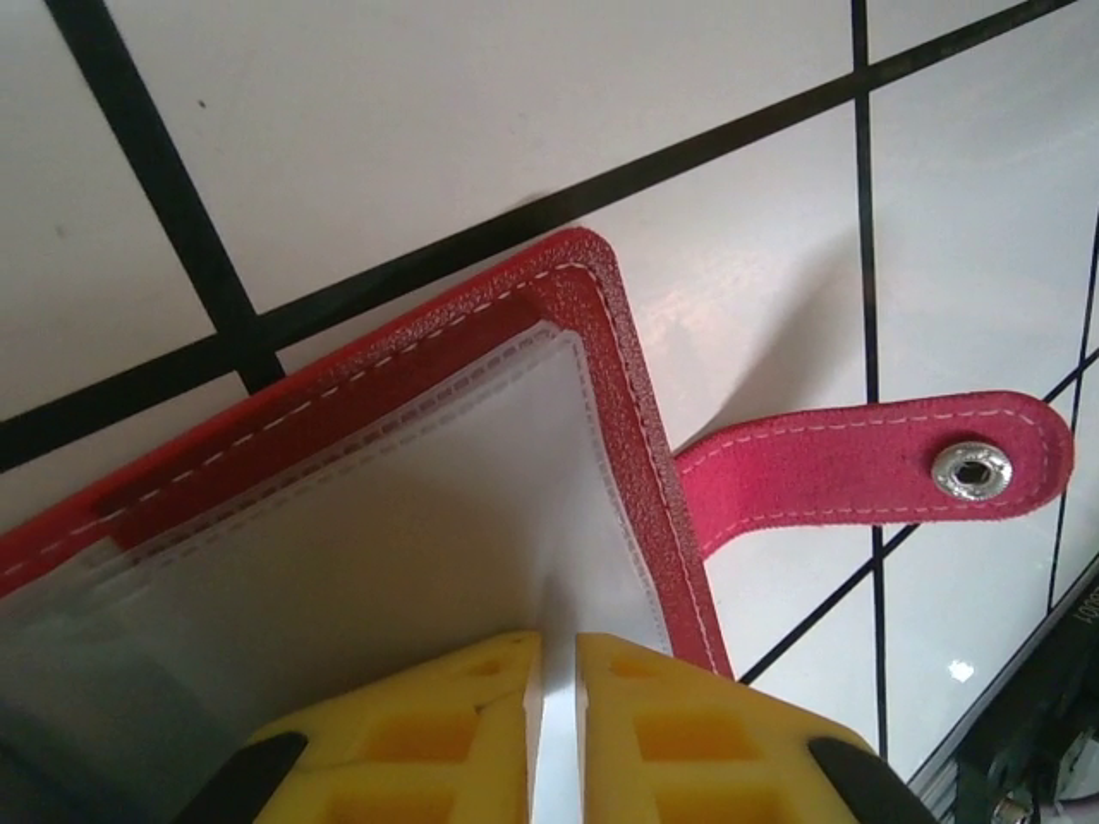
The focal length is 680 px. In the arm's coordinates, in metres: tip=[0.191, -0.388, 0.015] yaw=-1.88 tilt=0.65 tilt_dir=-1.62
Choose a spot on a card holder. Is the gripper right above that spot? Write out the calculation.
Card holder: pixel (584, 327)
Spot straight below the gripper: (549, 656)
Gap right in the image ≈ 0.006 m
Gap up in the image ≈ 0.046 m
Image right, in the arm's axes = (cos(yaw), sin(yaw)) = (cos(-1.88), sin(-1.88)) = (-0.304, -0.953)
Image up, in the arm's axes = (-sin(yaw), cos(yaw)) = (0.953, -0.304)
Move = gap right × image right + gap up × image up = 0.006 × (-0.304, -0.953) + 0.046 × (0.953, -0.304) = (0.042, -0.020) m
Goal = tip + move = (0.191, -0.388) + (0.042, -0.020) = (0.233, -0.408) m
Length of the move = √(0.042² + (-0.020)²) = 0.047 m
Lined up (within 0.02 m)? 0.047 ≥ 0.02, so no
